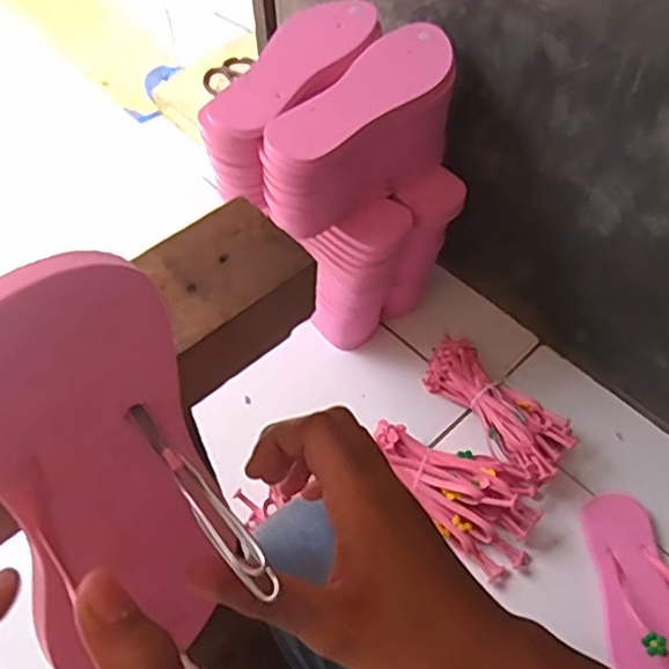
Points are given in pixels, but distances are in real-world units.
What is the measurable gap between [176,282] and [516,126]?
0.594 meters

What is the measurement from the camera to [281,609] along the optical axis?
0.892 feet

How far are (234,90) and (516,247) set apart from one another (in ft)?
1.331

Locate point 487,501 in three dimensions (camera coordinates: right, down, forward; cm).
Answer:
(17.0, 18.5, 74.6)

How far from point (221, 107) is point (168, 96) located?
567 mm

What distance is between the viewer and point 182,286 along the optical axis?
0.928ft

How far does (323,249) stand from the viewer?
0.769 meters

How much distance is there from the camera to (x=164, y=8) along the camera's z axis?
147.0 centimetres

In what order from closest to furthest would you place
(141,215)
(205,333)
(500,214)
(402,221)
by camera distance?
(205,333)
(402,221)
(500,214)
(141,215)

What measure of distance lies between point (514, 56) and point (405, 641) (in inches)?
24.77

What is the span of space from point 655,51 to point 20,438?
0.608 m

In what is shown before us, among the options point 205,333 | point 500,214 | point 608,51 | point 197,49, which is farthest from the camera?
point 197,49

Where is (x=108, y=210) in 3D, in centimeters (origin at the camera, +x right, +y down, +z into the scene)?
(-44.2, -24.3, 131.8)

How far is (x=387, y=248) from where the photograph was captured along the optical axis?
2.522 ft

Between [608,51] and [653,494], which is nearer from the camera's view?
[608,51]

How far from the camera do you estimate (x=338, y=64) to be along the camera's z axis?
707 mm

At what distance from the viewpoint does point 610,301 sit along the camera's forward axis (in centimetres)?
80.5

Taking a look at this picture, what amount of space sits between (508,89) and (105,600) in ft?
2.296

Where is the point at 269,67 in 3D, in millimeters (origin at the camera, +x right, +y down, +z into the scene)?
(-69, -282, 714)

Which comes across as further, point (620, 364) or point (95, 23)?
point (95, 23)

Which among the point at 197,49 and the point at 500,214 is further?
the point at 197,49

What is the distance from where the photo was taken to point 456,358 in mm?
849

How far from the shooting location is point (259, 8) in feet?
3.372
